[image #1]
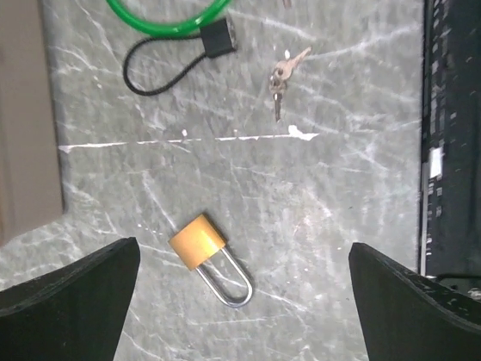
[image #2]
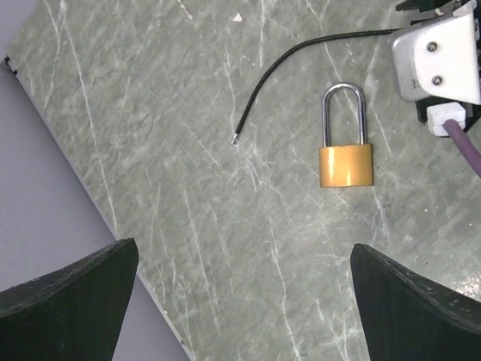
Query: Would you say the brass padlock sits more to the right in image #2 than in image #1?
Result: Yes
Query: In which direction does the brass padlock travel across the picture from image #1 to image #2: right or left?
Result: Right
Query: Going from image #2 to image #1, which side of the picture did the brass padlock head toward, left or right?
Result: Left
